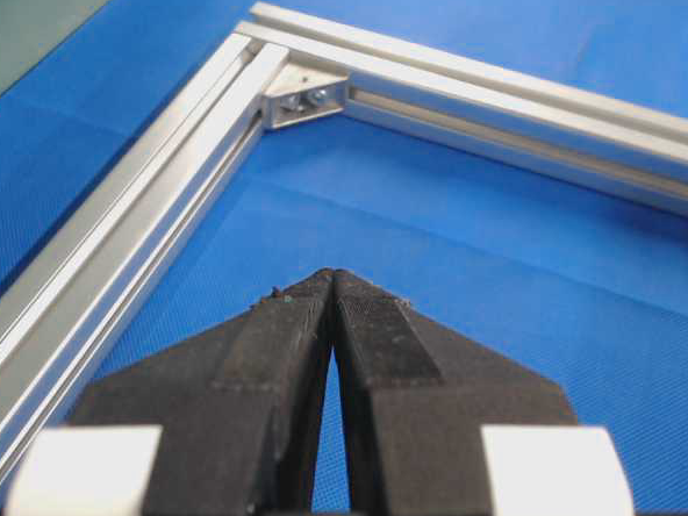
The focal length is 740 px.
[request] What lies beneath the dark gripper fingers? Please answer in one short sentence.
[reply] A blue textured surface lies beneath the gripper fingers.
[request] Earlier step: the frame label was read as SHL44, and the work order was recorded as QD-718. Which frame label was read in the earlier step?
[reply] The label was SHL44.
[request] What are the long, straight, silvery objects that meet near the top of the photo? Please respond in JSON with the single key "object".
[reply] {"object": "metal rails"}
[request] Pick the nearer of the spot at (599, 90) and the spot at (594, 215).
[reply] the spot at (594, 215)
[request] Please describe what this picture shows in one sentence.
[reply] The dark fingers of a gripper, each with a white patch, point towards a blue textured surface bordered by silvery metal bars that are joined at a corner.
